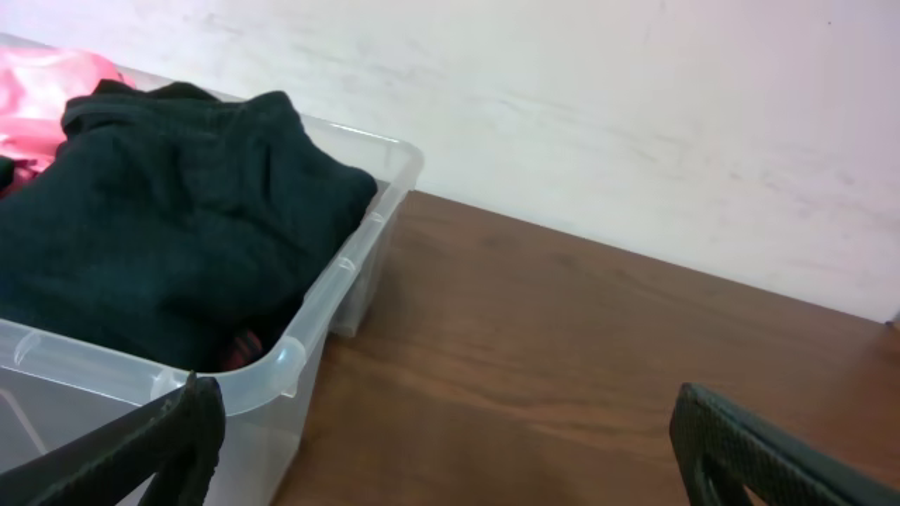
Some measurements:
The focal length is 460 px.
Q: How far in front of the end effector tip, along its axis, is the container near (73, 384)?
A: about 40mm
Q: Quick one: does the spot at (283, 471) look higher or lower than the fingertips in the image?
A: lower
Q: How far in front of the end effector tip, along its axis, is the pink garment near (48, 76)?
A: about 259mm
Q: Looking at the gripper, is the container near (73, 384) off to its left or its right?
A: left
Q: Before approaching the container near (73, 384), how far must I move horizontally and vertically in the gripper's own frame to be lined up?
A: left 118mm, then down 27mm
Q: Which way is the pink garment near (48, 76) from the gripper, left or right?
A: left
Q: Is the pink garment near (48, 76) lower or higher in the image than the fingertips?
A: higher
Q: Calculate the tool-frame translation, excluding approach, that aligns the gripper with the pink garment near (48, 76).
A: left 275mm, then up 51mm
